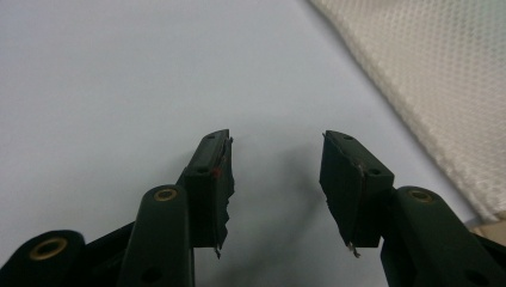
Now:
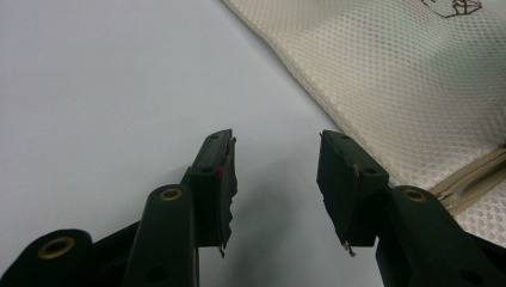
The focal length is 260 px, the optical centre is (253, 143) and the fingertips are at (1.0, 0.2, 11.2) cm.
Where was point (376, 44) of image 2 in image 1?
[462, 30]
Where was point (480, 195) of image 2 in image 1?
out of view
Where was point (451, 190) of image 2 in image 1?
out of view
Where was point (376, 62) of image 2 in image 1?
[458, 52]
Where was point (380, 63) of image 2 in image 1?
[463, 53]
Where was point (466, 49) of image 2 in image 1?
out of view
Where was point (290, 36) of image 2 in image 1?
[359, 14]
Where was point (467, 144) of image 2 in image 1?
out of view
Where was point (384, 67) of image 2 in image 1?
[469, 58]
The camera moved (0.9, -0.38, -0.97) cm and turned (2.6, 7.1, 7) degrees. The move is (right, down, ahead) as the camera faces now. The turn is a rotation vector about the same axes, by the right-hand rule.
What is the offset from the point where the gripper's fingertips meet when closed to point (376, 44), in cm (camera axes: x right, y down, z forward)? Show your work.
Same point in image 1: (462, 30)
Lens distortion: small
Corrected for the turn = (462, 30) rotated by (-2.6, -7.1, -7) degrees = (398, 32)
Disparity in x = 398 − 376 = 22 px
Pixels from centre = 398 − 253 = 145 px
Depth = (focal length × move right − pixels from centre × move ahead) ÷ disparity = (260 × 0.9 − 145 × (-0.97)) ÷ 22 = (234 − (-140.65)) ÷ 22 = 374.65 ÷ 22 = 17.0 cm
Right of the camera = (x − centre x) × depth ÷ focal length = (376 − 253) × 17.0 ÷ 260 = 8.0 cm
Down from the camera = (y − centre y) × depth ÷ focal length = (44 − 143) × 17.0 ÷ 260 = -6.5 cm
From the fingertips = (right, down, depth) − fingertips = (8.0, -6.5, 17.0) − (1.0, 0.2, 11.2) = (7.0, -6.7, 5.8) cm
Would the fingertips close on that exact spot? no
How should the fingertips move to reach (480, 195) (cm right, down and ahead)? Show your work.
Same point in image 1: out of view, so can't triangulate
Estimated depth ≈ 12.6 cm
Right of the camera = (x − centre x) × depth ÷ focal length = (480 − 253) × 12.6 ÷ 260 = 11.0 cm
Down from the camera = (y − centre y) × depth ÷ focal length = (195 − 143) × 12.6 ÷ 260 = 2.5 cm
From the fingertips = (right, down, depth) − fingertips = (11.0, 2.5, 12.6) − (1.0, 0.2, 11.2) = (10.0, 2.3, 1.4) cm
Would the fingertips close on that exact spot? no
